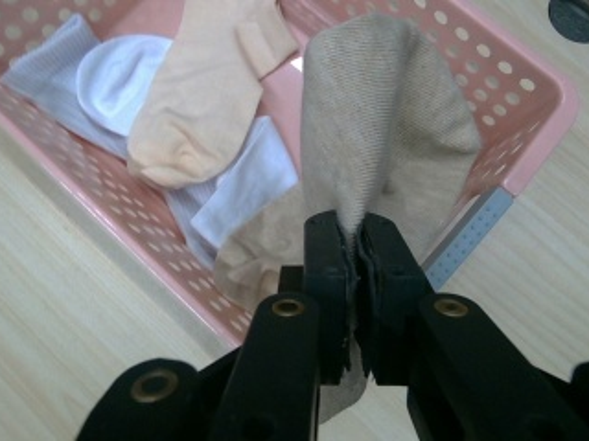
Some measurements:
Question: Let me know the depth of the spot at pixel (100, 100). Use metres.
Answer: 0.285 metres

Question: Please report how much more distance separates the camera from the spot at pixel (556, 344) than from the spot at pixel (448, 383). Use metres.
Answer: 0.199 metres

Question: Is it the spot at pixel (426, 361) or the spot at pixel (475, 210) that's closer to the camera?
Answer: the spot at pixel (426, 361)

